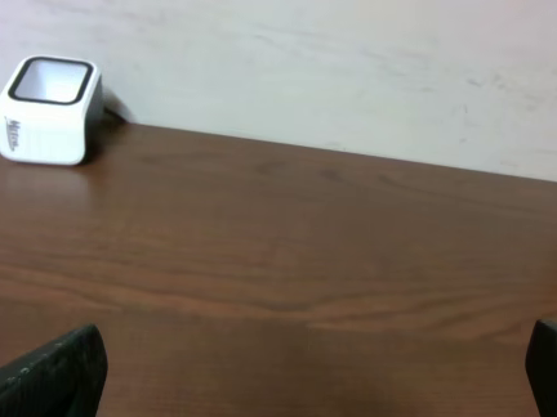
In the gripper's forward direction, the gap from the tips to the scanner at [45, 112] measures 35 centimetres.
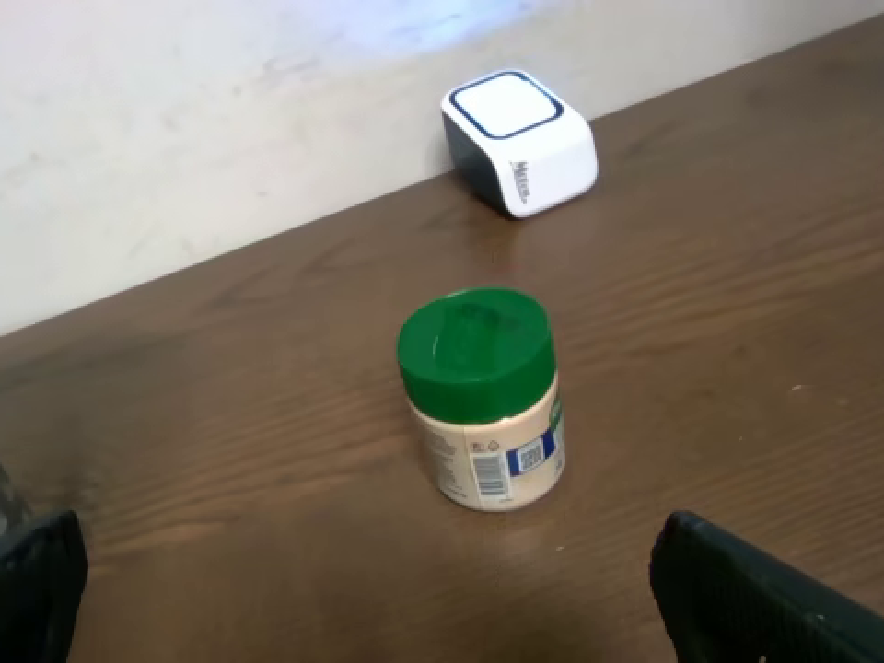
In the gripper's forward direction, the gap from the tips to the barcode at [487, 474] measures 14 centimetres.
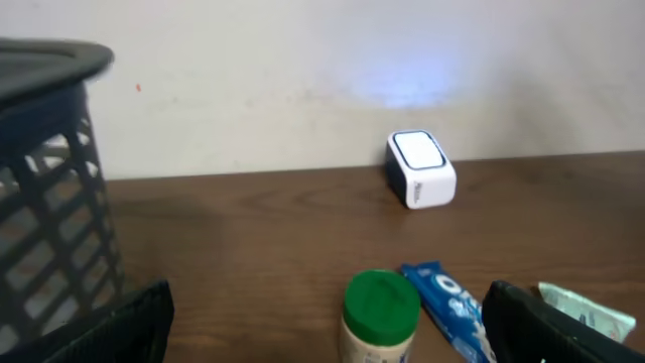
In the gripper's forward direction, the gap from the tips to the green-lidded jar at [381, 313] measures 13 centimetres.
